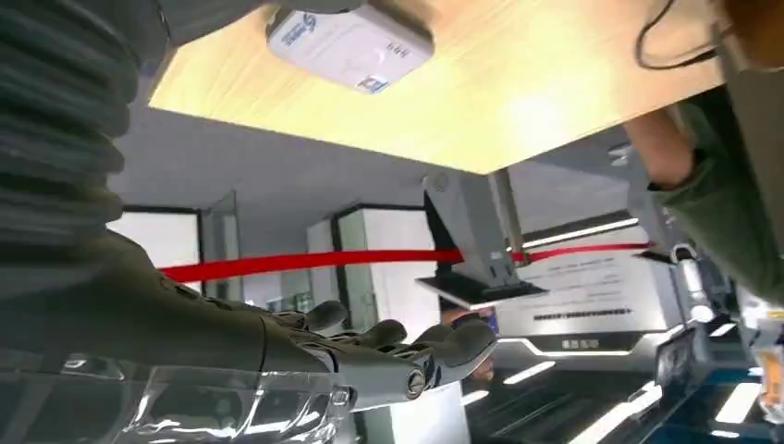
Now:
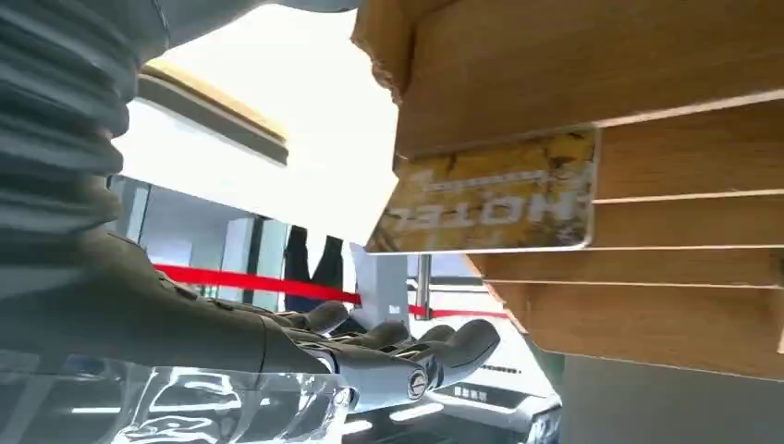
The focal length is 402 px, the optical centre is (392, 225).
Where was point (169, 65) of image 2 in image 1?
out of view
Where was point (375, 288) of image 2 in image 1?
[473, 238]
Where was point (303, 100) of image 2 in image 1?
out of view
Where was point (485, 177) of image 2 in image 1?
out of view
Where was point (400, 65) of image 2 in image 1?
out of view
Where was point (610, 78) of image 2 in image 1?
out of view
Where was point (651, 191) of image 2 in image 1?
out of view
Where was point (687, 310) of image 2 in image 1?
out of view
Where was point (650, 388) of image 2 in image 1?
out of view
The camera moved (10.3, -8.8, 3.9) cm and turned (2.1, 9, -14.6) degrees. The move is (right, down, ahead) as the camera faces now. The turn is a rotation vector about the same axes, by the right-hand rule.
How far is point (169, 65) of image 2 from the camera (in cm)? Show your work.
In image 1: out of view, so can't triangulate
Estimated depth ~ 23.4 cm
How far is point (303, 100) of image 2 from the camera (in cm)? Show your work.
In image 1: out of view, so can't triangulate
Estimated depth ~ 26.0 cm
